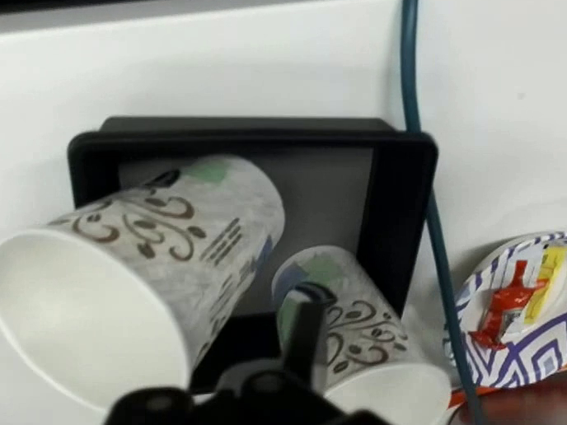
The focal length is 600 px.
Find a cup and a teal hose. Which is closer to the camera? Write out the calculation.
Cup: at (118, 283), depth ≈ 21.6 cm
Teal hose: at (411, 86), depth ≈ 33.0 cm
Depths: 21.6 < 33.0
Closer: cup
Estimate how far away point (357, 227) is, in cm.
38.0
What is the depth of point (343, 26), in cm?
31.9
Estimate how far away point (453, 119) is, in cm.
37.2
